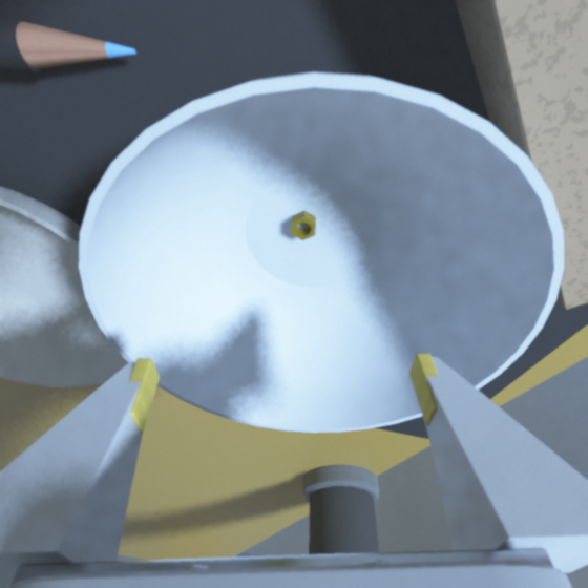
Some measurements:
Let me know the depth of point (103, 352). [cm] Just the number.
24.8
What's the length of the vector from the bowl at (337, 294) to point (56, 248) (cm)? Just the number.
17.0
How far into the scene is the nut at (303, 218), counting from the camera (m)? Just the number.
0.187
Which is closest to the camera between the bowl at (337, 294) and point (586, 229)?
point (586, 229)
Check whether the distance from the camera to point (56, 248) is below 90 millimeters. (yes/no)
no
